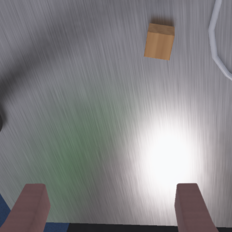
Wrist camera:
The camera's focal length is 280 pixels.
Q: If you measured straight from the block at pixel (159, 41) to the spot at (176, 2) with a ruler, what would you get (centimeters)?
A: That's roughly 4.5 cm.
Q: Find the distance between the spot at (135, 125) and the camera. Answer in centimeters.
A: Close to 39.7 cm.
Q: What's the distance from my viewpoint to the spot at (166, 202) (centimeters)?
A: About 48.7 cm from the camera.
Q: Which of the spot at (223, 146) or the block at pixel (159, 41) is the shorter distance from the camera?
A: Closer: the block at pixel (159, 41)
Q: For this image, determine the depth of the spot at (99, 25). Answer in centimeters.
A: That's 32.0 cm.
